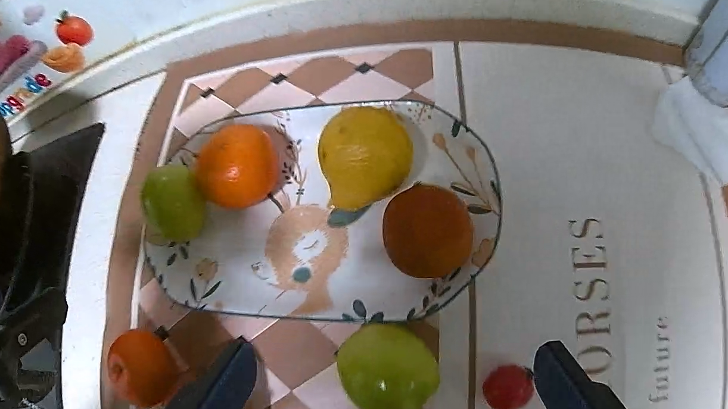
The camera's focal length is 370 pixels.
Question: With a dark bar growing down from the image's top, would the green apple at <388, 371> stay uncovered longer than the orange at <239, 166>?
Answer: Yes

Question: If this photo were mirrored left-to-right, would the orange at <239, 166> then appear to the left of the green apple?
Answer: No

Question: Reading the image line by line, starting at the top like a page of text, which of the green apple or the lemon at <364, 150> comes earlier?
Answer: The lemon

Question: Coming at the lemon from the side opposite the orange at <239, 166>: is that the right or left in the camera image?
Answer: Right

